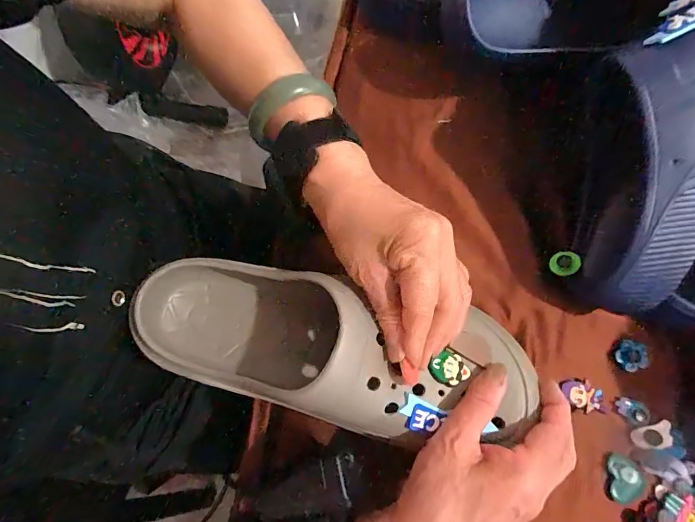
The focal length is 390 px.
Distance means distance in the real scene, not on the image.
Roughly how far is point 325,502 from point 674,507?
25.4 centimetres

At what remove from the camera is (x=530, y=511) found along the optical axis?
221 mm

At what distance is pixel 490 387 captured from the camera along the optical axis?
0.250 m

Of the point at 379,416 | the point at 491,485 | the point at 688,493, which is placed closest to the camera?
the point at 491,485

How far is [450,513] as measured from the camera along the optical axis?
0.700ft

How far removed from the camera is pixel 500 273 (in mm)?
345

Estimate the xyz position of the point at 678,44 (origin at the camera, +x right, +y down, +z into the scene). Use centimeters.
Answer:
(20.8, -13.6, 24.8)

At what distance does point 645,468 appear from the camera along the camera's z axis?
0.975ft

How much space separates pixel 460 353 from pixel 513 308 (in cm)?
9.3

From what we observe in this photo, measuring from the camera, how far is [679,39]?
24.7 centimetres

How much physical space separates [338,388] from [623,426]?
0.244m

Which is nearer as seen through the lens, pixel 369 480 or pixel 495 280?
pixel 369 480

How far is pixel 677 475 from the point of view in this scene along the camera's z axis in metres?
0.294

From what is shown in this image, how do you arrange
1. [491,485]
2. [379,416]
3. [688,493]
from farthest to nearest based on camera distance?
[688,493], [379,416], [491,485]

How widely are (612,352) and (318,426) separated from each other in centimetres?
24.8

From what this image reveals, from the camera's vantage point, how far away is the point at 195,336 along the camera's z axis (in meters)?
0.310

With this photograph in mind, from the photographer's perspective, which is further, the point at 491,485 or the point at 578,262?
the point at 578,262

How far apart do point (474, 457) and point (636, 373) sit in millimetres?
187

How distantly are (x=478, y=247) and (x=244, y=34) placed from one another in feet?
0.834

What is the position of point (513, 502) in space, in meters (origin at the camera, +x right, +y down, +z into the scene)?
(0.090, 0.131, 0.214)

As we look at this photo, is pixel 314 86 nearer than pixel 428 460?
No

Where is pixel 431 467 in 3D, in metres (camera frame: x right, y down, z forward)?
(0.048, 0.119, 0.227)

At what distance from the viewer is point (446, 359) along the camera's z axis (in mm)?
265
